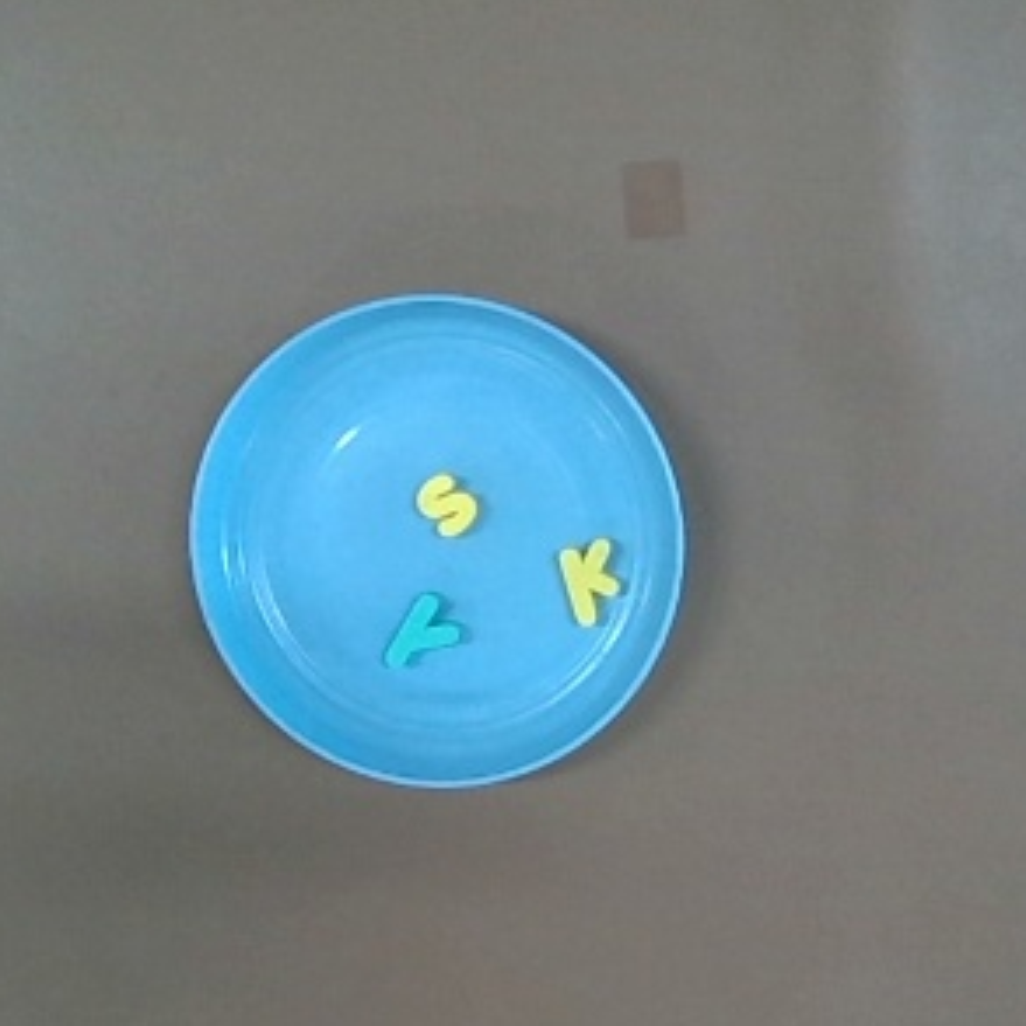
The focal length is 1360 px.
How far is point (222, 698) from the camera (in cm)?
57.8
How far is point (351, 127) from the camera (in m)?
0.541
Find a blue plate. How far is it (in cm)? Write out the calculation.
Position in the image: (435, 502)
Opposite edges: (261, 365), (613, 716)
Span in pixels = √((613 − 261)² + (716 − 365)²) = 497 px
Physical span ≈ 19.7 cm
Depth = focal length × physical span / span in pixels = 1360 × 19.7 / 497 = 53.9 cm
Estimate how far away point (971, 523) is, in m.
0.558
